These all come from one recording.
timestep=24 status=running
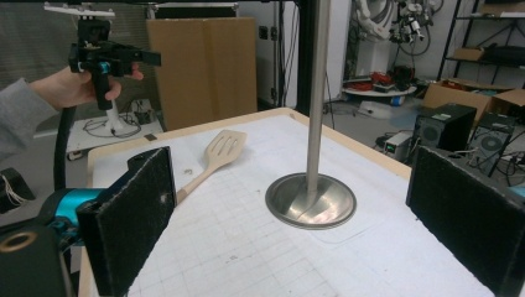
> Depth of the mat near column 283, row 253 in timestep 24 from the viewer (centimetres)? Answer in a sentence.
It's 35 centimeters away.
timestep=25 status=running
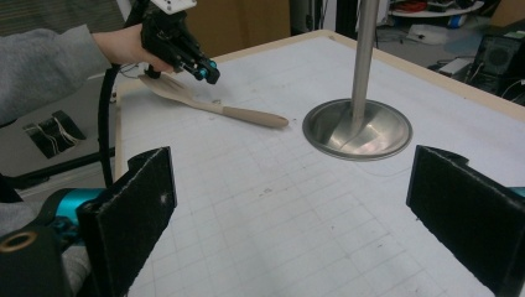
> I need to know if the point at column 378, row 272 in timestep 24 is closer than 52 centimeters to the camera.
Yes.
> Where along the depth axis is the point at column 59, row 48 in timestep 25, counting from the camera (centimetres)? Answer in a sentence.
It's 40 centimeters away.
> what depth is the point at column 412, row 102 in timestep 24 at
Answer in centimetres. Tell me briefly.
About 310 centimeters from the camera.
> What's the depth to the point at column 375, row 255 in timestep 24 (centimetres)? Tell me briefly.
34 centimeters, roughly.
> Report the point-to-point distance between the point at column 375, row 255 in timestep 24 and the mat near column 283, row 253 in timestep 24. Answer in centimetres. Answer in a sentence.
I get 12 centimeters.
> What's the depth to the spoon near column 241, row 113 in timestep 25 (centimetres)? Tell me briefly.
Close to 42 centimeters.
